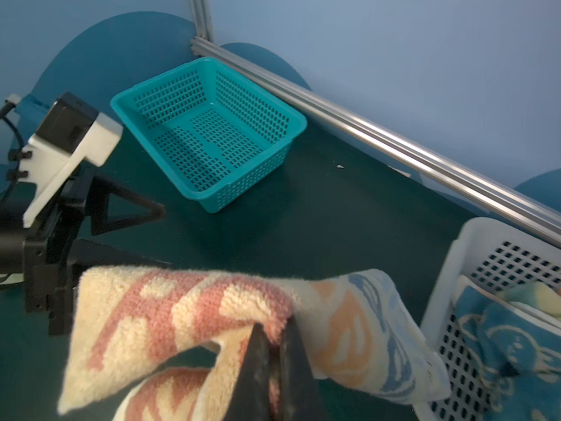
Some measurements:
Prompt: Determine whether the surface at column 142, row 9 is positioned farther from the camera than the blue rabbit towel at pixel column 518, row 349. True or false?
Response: True.

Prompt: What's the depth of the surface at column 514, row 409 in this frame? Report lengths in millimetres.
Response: Somewhere near 311 millimetres.

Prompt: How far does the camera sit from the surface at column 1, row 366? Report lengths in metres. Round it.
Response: The depth is 0.35 metres.

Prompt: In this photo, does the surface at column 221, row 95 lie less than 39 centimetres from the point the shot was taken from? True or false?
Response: False.

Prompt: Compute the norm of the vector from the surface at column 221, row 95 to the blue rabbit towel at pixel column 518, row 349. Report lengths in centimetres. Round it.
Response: Straight line: 66 centimetres.

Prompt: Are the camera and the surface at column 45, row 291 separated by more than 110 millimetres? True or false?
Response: True.

